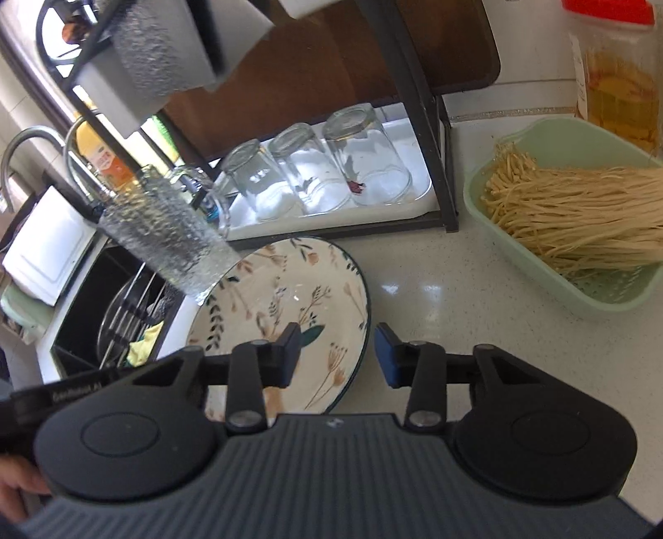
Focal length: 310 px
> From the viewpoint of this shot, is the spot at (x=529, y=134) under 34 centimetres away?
Yep.
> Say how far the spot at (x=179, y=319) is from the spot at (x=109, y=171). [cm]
~49.4 centimetres
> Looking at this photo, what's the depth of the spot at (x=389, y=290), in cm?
Around 23.9 centimetres.
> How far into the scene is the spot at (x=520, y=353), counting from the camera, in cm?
That's 16.4 centimetres.
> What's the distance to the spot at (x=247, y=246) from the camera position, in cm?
Maybe 35.4 centimetres.
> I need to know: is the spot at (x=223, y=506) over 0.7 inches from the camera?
Yep.
